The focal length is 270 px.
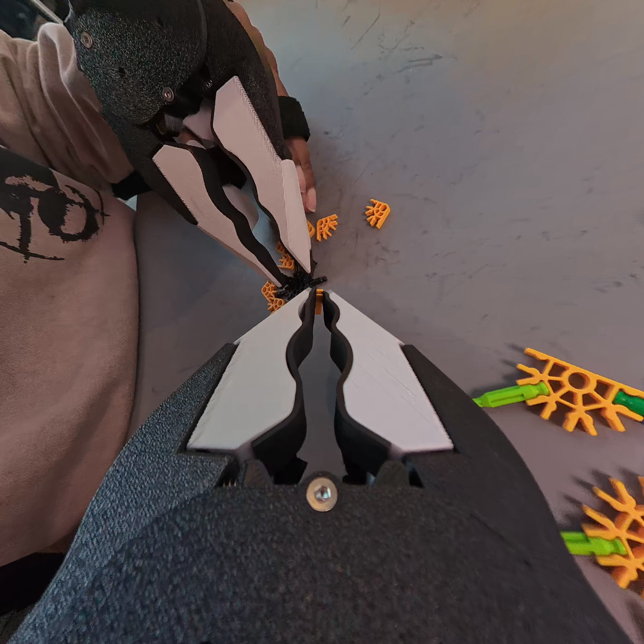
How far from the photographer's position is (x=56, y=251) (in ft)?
0.795

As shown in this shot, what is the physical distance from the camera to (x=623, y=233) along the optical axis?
0.108 meters

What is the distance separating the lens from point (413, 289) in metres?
0.147

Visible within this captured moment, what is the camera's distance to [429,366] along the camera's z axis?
8.8 centimetres

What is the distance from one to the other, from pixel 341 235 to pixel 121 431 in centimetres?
26.4

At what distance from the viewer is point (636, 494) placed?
9.4 centimetres

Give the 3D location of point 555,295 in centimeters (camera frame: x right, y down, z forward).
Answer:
(10.0, -1.1, 11.6)

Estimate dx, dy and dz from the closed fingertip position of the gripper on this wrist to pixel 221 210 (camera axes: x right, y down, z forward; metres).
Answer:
(-0.060, -0.053, 0.009)

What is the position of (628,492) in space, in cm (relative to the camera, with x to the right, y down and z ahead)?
(10.7, 6.0, 9.4)

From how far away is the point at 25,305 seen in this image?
0.709 feet

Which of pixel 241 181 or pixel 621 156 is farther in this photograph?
pixel 241 181

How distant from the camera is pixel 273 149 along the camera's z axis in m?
0.140

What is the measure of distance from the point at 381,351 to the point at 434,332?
0.184 ft

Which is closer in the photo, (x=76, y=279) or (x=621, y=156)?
(x=621, y=156)

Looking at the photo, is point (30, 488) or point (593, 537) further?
point (30, 488)

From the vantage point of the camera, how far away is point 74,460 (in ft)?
0.729

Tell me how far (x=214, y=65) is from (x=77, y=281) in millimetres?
229

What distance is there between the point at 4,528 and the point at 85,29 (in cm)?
31.2

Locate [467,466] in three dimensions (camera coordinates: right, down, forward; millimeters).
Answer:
(33, 32, 61)

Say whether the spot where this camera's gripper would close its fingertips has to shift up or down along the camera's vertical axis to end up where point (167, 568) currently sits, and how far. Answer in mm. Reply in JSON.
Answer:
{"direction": "down", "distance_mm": 53}

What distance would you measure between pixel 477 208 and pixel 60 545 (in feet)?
1.431

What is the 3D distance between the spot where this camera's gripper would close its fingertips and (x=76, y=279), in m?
0.247

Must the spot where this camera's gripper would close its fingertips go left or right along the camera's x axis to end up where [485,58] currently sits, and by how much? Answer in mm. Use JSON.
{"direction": "right", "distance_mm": 92}

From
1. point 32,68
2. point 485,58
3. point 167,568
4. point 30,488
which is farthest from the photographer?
point 32,68

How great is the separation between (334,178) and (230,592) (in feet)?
0.678

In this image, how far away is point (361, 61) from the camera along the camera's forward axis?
0.198 m

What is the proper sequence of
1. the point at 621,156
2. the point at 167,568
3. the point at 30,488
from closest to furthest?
the point at 167,568 → the point at 621,156 → the point at 30,488
